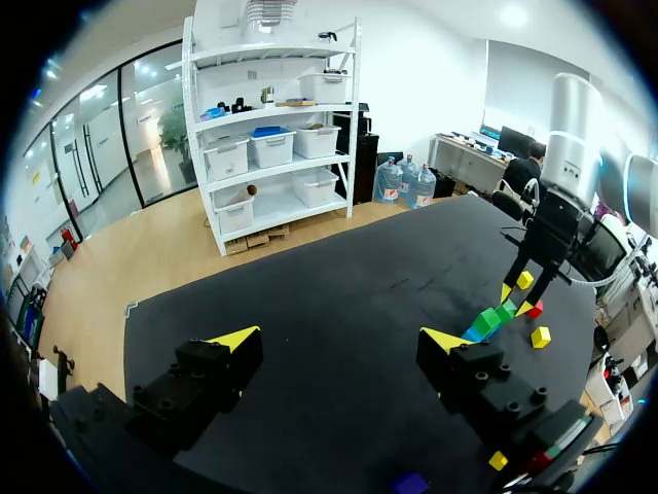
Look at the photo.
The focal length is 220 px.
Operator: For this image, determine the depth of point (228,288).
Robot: 35.5 centimeters
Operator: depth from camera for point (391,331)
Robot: 30.8 centimeters
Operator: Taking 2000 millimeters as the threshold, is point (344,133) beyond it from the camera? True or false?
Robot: false
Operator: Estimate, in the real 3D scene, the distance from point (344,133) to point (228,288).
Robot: 164.5 centimeters
